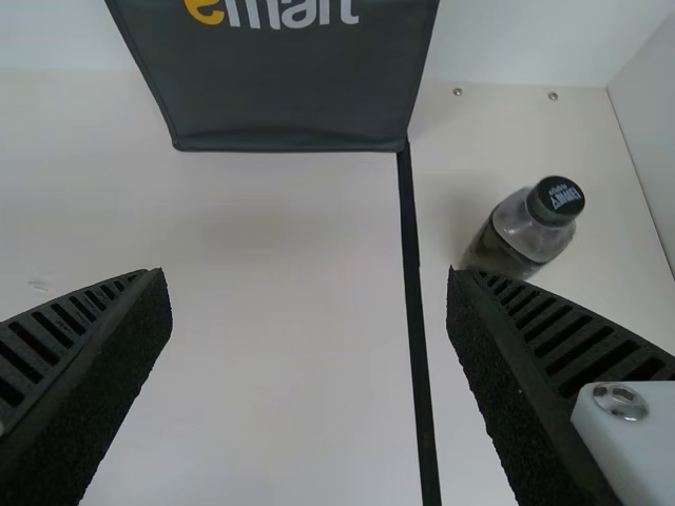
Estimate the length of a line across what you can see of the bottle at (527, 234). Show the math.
True size ≈ 6.4 cm
Opposite edges: (498, 205), (552, 258)
Size in the image = √((552 − 498)² + (258 − 205)²) = 76 px
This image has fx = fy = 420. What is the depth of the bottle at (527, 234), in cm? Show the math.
Distance from the camera = focal length × true size / size in the image = 420 × 6.4 / 76 = 35.4 cm
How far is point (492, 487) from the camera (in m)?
0.382
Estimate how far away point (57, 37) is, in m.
0.533
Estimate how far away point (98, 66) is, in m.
0.574
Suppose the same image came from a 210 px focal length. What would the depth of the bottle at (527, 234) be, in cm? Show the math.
Distance from the camera = focal length × true size / size in the image = 210 × 6.4 / 76 = 17.7 cm
